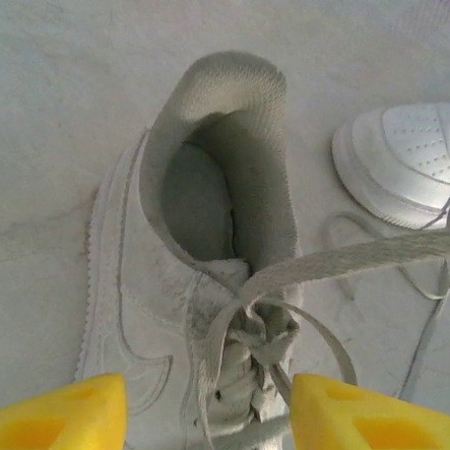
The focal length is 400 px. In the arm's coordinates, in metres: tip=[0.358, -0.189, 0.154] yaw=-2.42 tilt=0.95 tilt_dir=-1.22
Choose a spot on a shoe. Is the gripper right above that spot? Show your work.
Shoe: pixel (402, 156)
Spot straight below the gripper: (89, 407)
Gap right in the picture ~ 0.203 m
Gap up in the picture ~ 0.178 m
Picture right, in the arm's axes = (cos(yaw), sin(yaw)) = (cos(-2.42), sin(-2.42)) = (-0.751, -0.661)
Picture up, in the arm's axes = (-sin(yaw), cos(yaw)) = (0.661, -0.751)
Move = gap right * picture right + gap up * picture up = 0.203 * (-0.751, -0.661) + 0.178 * (0.661, -0.751) = (-0.035, -0.268) m
Target = tip + move = (0.358, -0.189) + (-0.035, -0.268) = (0.323, -0.457) m
Length of the move = sqrt((-0.035)**2 + (-0.268)**2) = 0.270 m
Lined up (within 0.02 m)? 0.270 >= 0.02, so no
